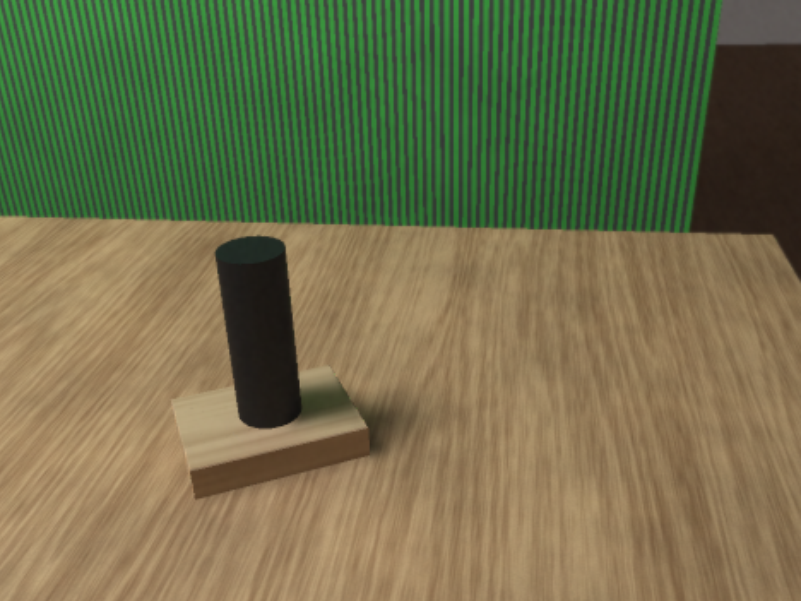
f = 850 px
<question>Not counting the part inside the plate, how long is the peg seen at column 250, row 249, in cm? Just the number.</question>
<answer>6.5</answer>
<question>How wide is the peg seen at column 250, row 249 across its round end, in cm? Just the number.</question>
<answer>2.4</answer>
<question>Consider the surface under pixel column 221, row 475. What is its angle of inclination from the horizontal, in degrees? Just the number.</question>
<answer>90</answer>
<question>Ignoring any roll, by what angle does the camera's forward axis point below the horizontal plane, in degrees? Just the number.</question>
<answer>27</answer>
